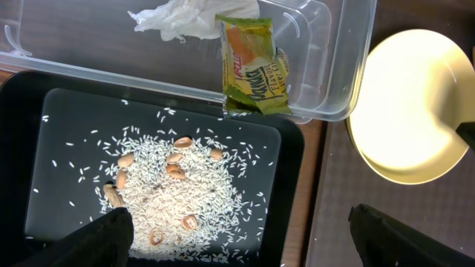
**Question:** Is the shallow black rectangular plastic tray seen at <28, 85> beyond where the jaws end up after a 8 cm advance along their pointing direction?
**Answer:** yes

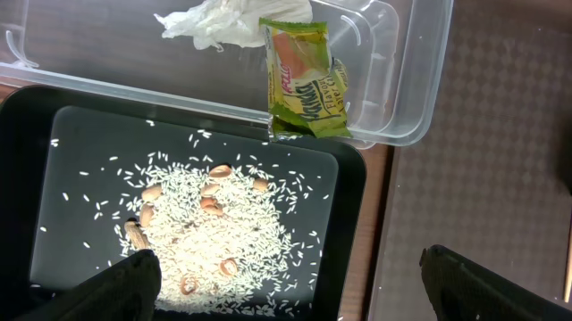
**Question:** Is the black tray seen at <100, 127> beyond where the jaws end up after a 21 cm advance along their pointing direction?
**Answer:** no

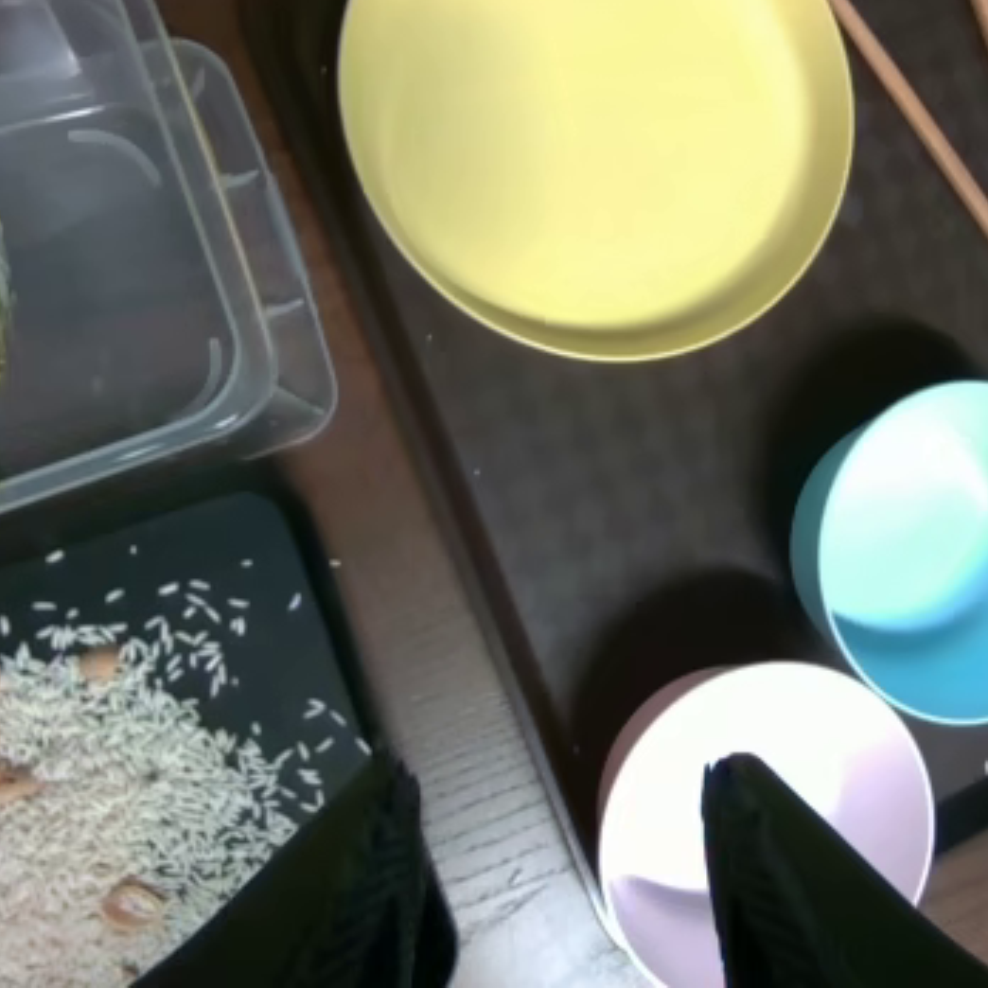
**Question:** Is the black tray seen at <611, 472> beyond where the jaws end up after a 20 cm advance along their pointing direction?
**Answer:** yes

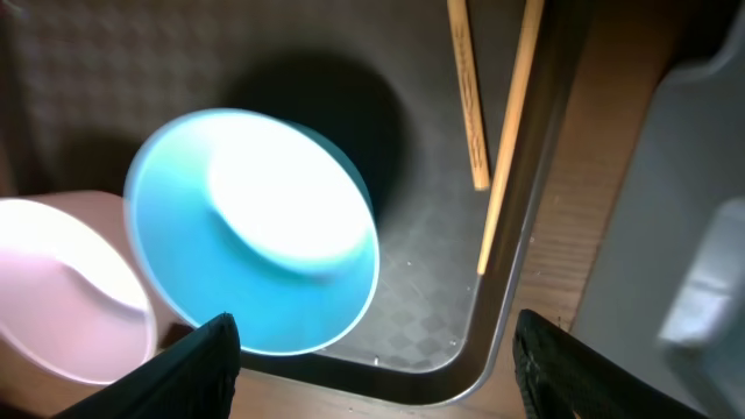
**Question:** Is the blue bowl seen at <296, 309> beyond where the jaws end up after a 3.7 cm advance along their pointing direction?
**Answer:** yes

